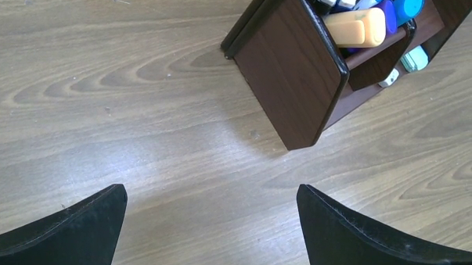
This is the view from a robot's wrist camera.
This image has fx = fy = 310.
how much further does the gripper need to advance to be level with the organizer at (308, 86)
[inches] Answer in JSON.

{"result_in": 4.7}

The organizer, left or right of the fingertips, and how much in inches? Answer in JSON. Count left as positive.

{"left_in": -2.9}

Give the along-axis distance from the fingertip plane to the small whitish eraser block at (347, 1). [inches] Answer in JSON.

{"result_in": 4.8}

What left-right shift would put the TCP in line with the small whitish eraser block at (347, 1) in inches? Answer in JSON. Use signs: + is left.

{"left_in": -3.4}

